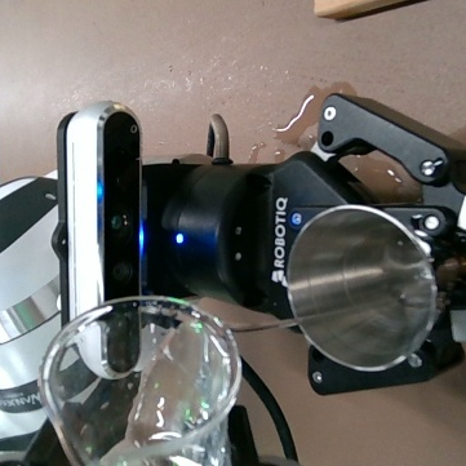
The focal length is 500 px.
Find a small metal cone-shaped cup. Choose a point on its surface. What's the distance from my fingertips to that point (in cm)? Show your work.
Where the fingertips would meet: at (152, 431), depth ≈ 16.4 cm
Small metal cone-shaped cup: at (360, 274), depth ≈ 17.9 cm
Ahead = object depth - fingertip depth = 17.9 - 16.4 = 1.5 cm
Right of the fingertips ≈ 7.4 cm
Down from the fingertips ≈ -5.1 cm
Distance = √(ahead² + right² + down²) = √(1.5² + 7.4² + (-5.1)²) = 9.1 cm
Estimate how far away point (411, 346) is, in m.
0.160
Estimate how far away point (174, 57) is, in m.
0.470
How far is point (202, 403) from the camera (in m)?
0.142
